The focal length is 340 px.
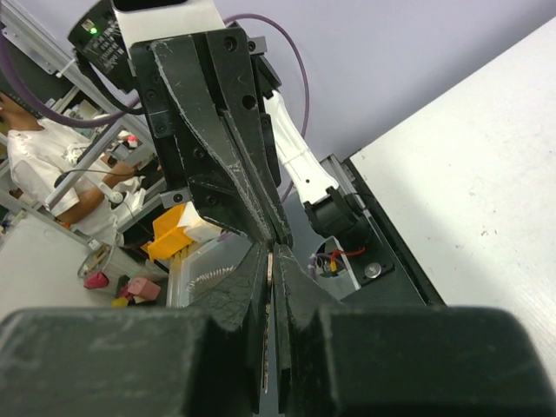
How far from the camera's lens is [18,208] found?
262.8cm

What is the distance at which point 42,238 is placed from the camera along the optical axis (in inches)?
99.45

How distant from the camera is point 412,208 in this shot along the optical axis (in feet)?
2.09

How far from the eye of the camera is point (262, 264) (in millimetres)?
119

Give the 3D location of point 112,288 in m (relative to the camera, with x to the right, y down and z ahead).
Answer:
(-1.269, 0.631, 2.634)

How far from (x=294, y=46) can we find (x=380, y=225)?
15.93 inches

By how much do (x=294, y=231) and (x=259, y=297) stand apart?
2.295ft

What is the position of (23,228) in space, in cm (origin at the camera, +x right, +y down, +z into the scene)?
(-184.4, 15.1, 247.2)

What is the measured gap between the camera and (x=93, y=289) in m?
2.60

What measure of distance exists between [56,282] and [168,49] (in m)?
2.75

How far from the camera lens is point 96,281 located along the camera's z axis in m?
2.53

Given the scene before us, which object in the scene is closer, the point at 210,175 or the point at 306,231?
the point at 210,175

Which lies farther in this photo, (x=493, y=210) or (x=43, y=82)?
(x=43, y=82)

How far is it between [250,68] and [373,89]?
0.69m

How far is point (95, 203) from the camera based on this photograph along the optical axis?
1483mm

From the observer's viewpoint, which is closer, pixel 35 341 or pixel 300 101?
pixel 35 341

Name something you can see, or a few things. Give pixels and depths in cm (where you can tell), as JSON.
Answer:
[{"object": "person", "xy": [43, 148], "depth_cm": 141.1}, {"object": "key", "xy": [270, 267]}, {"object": "yellow holder", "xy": [169, 234], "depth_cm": 100.8}]

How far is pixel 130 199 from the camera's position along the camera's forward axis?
57.81 inches
